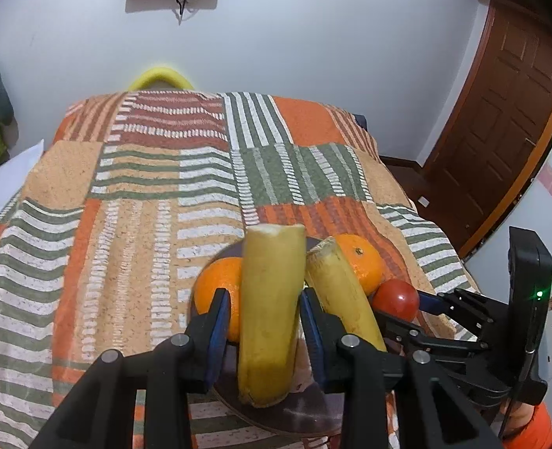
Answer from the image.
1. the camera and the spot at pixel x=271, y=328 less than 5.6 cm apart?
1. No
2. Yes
1
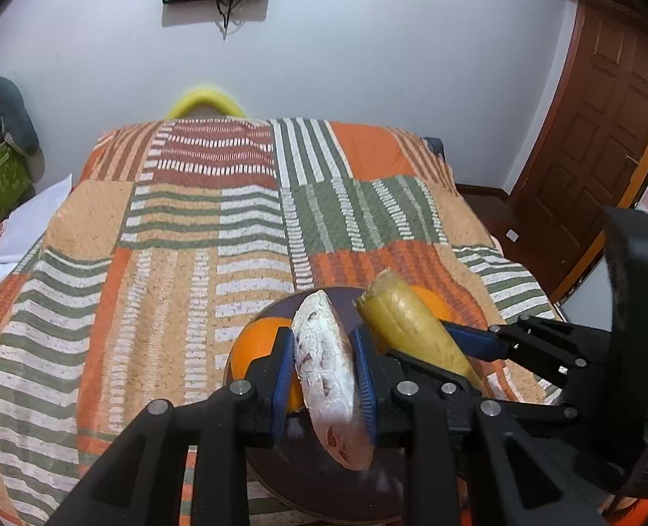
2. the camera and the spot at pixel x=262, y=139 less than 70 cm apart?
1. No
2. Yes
2
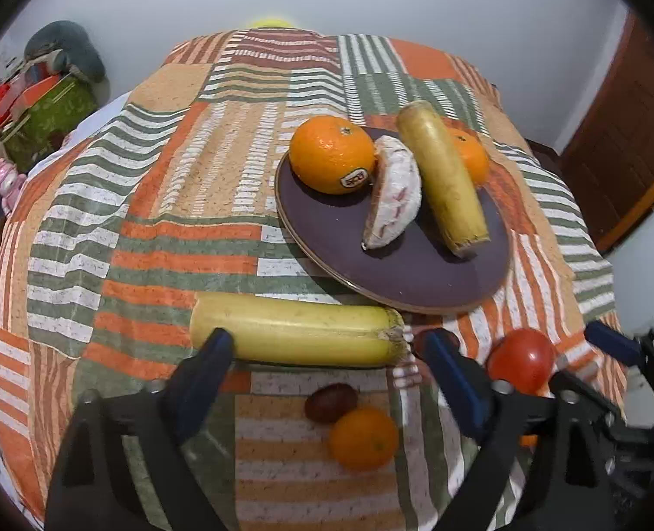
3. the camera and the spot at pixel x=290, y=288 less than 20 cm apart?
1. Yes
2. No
1
